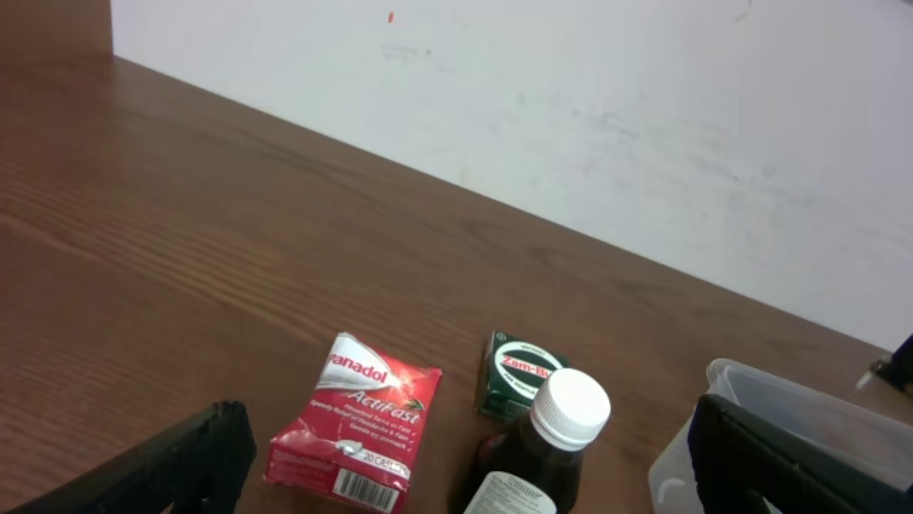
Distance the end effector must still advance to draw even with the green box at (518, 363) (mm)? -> 196 millimeters
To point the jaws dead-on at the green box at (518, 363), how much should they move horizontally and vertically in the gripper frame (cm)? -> right: 4.3 centimeters and down: 14.3 centimeters
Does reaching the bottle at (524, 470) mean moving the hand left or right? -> right
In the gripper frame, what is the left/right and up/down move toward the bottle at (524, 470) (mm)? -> right: 29 millimeters and down: 103 millimeters
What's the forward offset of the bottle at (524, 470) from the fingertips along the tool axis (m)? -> 0.072 meters
